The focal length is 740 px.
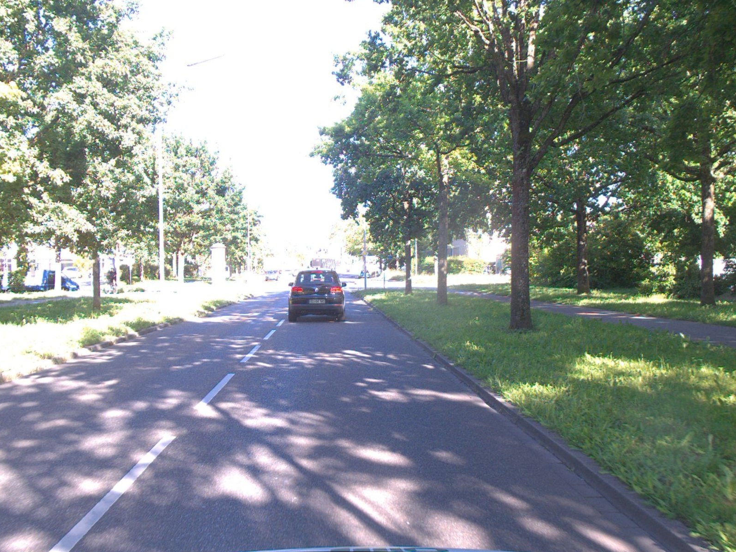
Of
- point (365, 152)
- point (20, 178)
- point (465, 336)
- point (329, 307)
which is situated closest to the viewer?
point (465, 336)

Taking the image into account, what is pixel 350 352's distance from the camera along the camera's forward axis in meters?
14.4

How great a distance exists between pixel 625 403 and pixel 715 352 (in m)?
5.32

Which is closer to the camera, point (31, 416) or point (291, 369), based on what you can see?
point (31, 416)

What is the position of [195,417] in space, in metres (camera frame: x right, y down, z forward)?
(-1.81, 1.42, 7.76)

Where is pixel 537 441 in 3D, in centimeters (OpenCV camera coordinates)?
(156, 146, 692)

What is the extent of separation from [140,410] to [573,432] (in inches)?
187

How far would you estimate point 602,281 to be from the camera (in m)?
44.7

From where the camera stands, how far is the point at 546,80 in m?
8.51

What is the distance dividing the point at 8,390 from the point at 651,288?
29.6 meters

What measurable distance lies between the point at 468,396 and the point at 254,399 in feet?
8.82

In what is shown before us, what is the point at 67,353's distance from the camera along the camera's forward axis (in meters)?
14.0

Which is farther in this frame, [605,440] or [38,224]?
[38,224]

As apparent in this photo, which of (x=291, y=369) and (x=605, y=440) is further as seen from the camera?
(x=291, y=369)

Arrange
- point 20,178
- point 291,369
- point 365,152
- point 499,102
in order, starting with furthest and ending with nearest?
point 365,152
point 499,102
point 20,178
point 291,369

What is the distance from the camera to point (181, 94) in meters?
19.7

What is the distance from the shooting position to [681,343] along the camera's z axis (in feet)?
43.9

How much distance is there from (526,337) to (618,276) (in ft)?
108

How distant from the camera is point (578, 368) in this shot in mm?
10895

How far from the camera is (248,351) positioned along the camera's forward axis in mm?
14430

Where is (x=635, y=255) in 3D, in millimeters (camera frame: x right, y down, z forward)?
(16439, -1232, 45990)

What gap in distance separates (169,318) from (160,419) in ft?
55.9

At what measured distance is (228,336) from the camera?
1805cm
